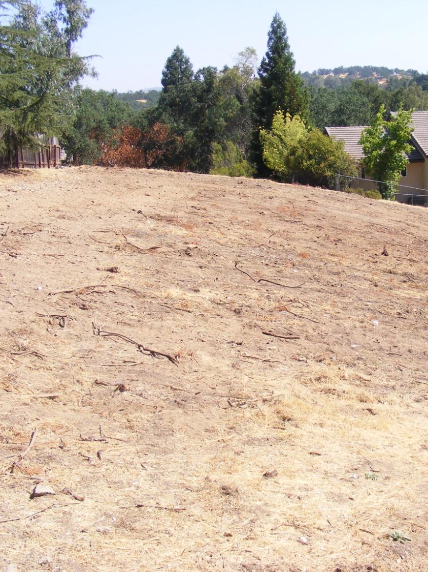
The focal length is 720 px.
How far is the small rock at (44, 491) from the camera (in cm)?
588.7
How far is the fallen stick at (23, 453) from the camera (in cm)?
642.2
